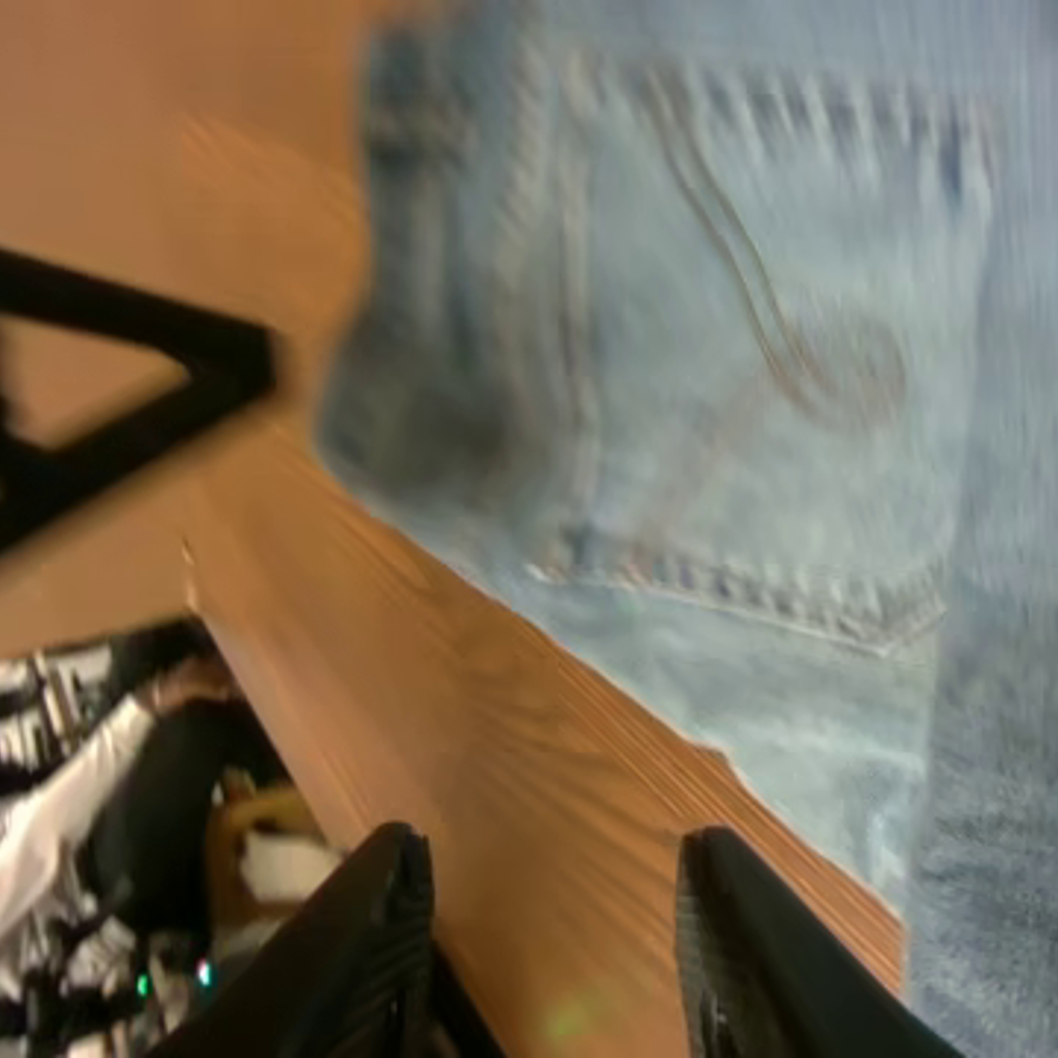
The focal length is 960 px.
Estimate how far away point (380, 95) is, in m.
0.301
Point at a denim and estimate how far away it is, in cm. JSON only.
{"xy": [915, 377], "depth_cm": 20.5}
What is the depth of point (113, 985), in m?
1.541
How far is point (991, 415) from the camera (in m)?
0.194
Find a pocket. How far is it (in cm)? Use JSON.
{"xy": [771, 192], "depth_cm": 21.3}
